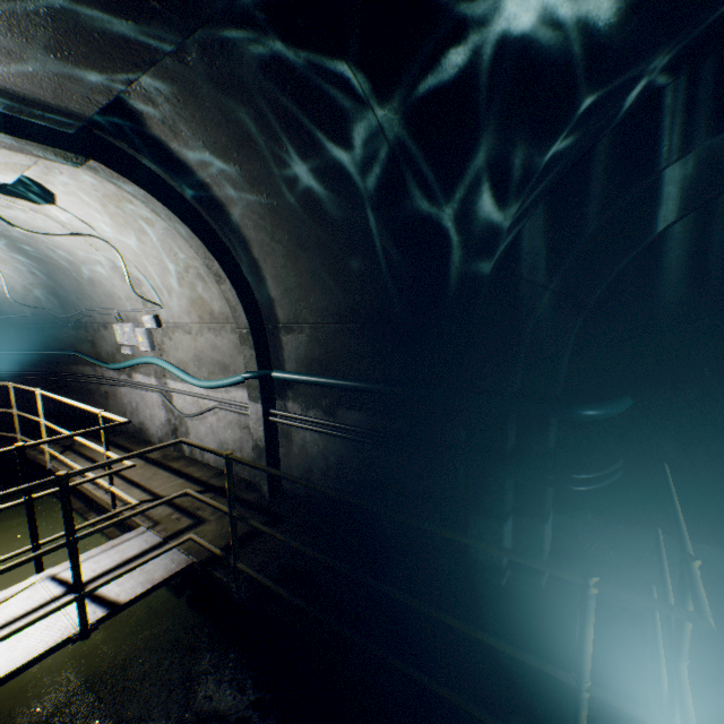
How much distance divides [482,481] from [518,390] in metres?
0.84

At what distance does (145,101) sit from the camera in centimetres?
248

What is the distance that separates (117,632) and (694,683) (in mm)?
5280

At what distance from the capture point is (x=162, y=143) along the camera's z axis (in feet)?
9.50

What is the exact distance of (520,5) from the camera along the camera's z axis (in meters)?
1.54

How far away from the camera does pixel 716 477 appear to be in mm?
2576

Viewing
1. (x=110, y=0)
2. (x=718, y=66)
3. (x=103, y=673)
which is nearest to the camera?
(x=110, y=0)

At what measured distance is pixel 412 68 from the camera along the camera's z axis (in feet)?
6.22

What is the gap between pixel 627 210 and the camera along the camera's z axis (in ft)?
7.93

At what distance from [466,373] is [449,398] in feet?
0.83

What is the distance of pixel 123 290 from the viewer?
594cm

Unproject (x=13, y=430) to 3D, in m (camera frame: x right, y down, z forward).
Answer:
(-7.48, 1.47, 7.76)

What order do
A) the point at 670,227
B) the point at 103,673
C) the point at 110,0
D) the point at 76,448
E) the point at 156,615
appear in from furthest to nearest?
1. the point at 76,448
2. the point at 156,615
3. the point at 103,673
4. the point at 670,227
5. the point at 110,0

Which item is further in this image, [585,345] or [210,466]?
[210,466]

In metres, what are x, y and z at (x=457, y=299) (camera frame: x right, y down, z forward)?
(0.77, -0.51, 2.93)

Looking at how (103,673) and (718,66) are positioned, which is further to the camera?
(103,673)

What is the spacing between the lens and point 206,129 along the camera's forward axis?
8.68 feet

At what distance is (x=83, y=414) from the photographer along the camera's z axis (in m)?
8.02

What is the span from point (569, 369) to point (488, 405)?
31.1 inches

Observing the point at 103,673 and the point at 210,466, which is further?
the point at 210,466

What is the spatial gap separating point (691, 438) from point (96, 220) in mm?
6427

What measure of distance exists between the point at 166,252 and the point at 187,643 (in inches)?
173

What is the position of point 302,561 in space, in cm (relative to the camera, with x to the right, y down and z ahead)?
(-57, 192, 347)
